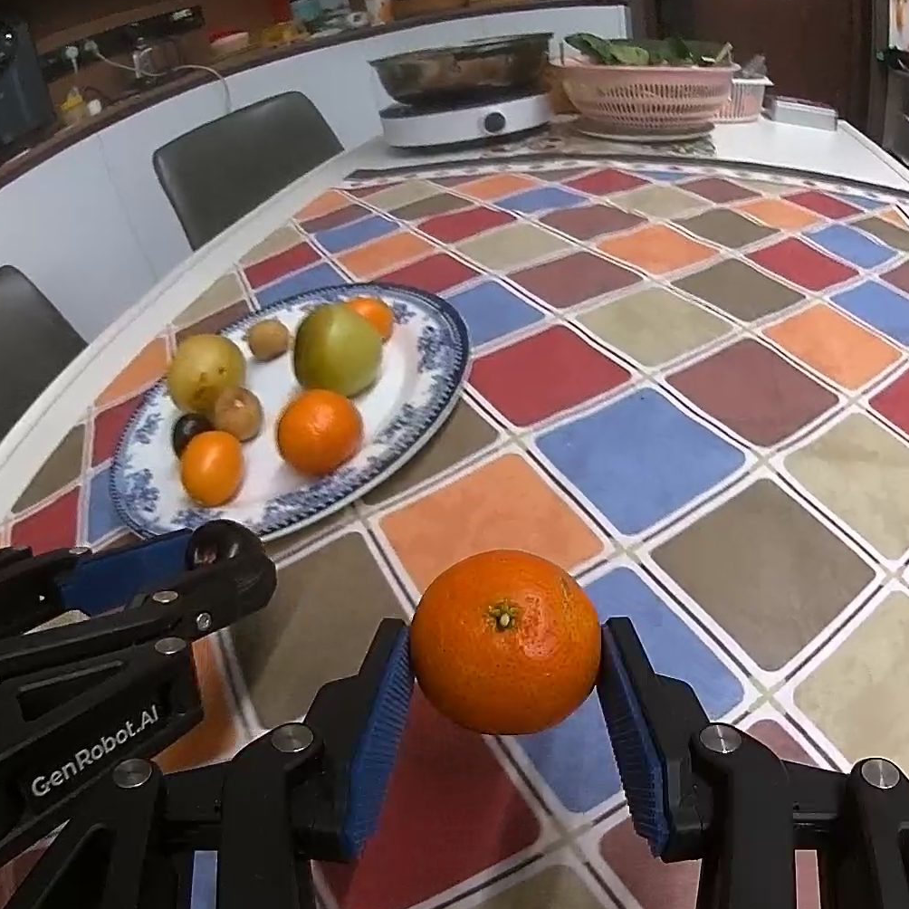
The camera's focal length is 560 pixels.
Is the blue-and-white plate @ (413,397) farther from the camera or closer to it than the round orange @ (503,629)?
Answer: Farther
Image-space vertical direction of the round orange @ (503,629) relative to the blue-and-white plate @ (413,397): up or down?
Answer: Down
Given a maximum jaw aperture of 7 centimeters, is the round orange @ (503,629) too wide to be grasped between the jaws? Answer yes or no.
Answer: No
